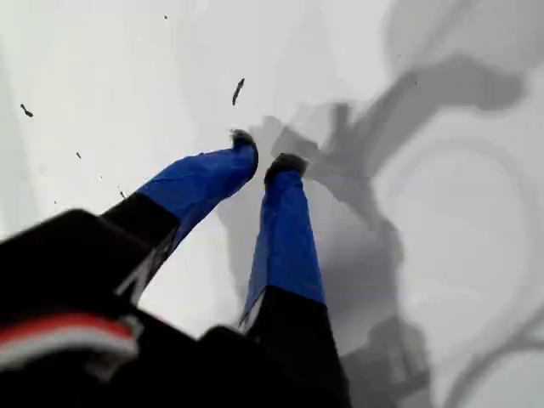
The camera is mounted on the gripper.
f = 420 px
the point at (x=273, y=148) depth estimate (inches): 6
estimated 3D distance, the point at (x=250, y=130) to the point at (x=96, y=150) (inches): 4
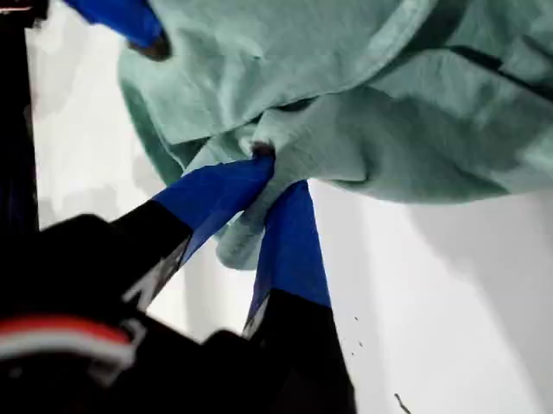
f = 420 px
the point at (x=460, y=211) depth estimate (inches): 9
